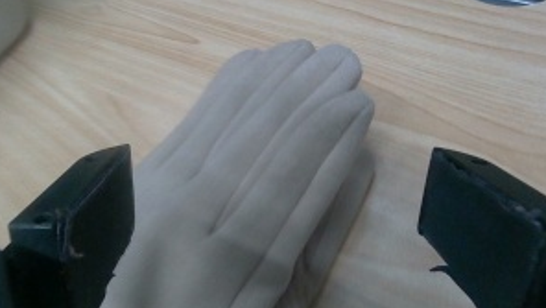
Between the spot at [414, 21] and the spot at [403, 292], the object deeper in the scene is the spot at [414, 21].
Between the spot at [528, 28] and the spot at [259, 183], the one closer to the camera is the spot at [259, 183].
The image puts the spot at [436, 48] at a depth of 0.207 m.
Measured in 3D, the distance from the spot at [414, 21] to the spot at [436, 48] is 0.023 m.
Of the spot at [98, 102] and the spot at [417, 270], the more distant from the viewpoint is the spot at [98, 102].
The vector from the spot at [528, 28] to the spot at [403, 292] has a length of 0.145 m.
